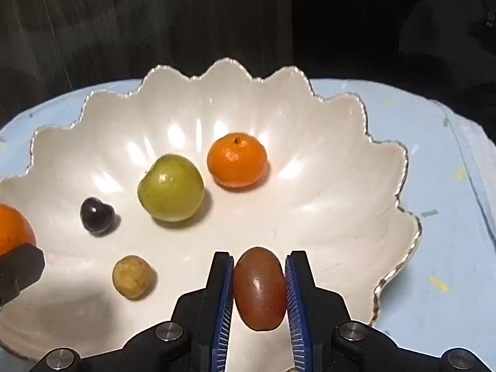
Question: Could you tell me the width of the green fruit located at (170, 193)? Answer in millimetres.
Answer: 44 millimetres.

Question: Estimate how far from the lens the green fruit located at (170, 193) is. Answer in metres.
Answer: 0.241 metres.

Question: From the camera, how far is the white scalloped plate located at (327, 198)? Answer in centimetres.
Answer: 26.1 centimetres.

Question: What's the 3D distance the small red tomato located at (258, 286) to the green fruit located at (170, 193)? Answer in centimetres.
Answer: 14.9 centimetres.

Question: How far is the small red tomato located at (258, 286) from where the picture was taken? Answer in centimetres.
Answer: 10.5 centimetres.

